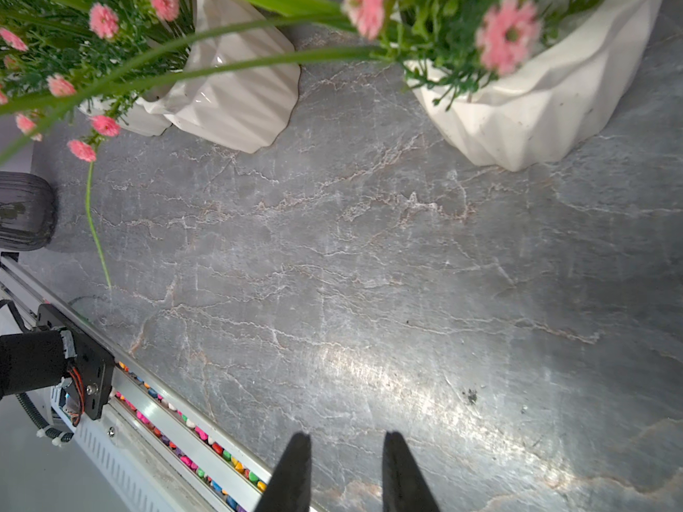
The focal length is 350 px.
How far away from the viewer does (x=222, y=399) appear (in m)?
0.29

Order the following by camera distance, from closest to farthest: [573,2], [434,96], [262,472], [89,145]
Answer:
1. [573,2]
2. [434,96]
3. [89,145]
4. [262,472]

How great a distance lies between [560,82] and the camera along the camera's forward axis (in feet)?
0.36

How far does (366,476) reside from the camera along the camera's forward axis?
214 millimetres

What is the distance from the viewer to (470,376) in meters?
0.18

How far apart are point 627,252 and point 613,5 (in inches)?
3.94

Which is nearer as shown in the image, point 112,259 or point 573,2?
point 573,2

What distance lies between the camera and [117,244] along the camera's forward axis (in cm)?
39.0

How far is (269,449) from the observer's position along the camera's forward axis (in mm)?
256

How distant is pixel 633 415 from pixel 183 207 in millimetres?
345

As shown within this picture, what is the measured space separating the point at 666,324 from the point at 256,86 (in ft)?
0.81

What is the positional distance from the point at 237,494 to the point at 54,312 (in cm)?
35.9

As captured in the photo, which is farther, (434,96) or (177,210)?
(177,210)

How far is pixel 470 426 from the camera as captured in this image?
0.18 m

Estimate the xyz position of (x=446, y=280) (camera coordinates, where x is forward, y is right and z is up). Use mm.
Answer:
(195, 59, -13)

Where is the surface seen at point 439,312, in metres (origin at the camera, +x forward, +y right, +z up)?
(0.196, 0.056, -0.030)

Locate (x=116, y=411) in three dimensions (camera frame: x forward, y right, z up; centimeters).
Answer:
(37.4, -24.2, -15.6)

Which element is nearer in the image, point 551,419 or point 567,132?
point 567,132

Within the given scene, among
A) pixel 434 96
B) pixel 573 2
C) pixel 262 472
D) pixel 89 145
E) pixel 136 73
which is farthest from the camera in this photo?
pixel 262 472

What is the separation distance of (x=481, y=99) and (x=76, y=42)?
0.616 ft

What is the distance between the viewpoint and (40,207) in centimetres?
47.5

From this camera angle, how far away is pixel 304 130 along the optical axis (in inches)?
10.07
